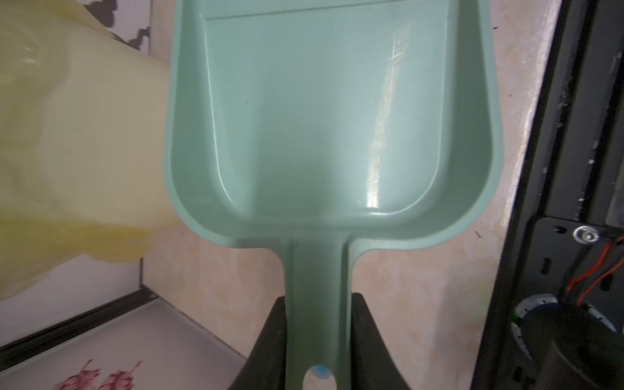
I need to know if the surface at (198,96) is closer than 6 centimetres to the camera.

no

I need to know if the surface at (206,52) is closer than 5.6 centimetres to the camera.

no

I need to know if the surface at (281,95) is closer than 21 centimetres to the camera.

yes

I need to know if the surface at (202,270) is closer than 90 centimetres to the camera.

yes

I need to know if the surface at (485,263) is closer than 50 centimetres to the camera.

yes

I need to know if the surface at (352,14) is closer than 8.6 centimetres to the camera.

no

